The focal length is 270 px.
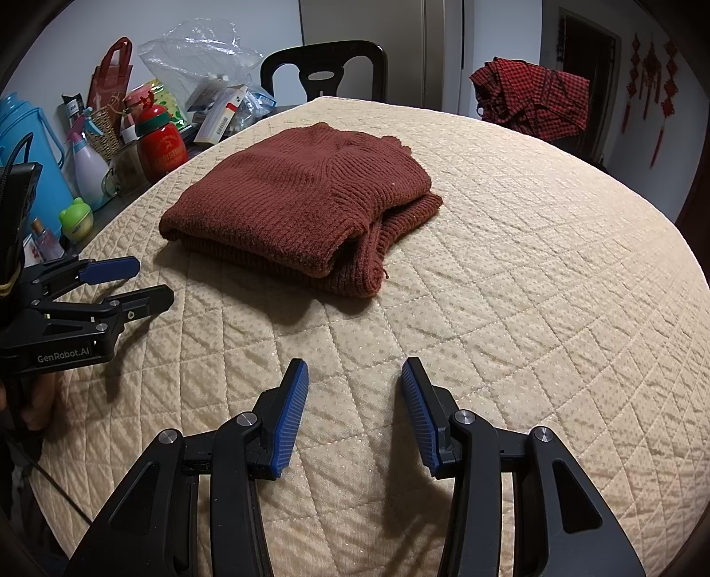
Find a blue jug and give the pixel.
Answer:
(49, 177)

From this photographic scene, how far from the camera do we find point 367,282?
0.130 metres

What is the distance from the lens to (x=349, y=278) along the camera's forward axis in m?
0.134

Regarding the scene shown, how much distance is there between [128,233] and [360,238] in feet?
0.757

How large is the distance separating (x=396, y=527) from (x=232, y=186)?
0.199 meters

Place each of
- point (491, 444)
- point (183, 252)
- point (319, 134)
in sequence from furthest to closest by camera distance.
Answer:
point (319, 134), point (183, 252), point (491, 444)

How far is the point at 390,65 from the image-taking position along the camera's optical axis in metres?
0.716

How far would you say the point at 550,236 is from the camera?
0.570 feet

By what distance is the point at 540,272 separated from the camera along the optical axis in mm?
151

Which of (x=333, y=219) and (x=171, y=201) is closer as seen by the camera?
(x=333, y=219)

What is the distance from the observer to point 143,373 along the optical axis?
0.355 feet

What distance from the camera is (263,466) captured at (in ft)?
0.206

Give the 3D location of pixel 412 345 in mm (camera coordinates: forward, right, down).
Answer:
(124, 28, 22)

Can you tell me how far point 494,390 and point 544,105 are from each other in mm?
1003

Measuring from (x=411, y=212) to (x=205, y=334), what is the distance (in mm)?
141

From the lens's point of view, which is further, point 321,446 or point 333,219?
point 333,219

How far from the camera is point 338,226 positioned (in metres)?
0.125

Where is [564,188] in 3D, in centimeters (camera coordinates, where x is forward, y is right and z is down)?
(23.2, 25.0, -13.1)

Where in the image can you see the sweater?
(301, 204)
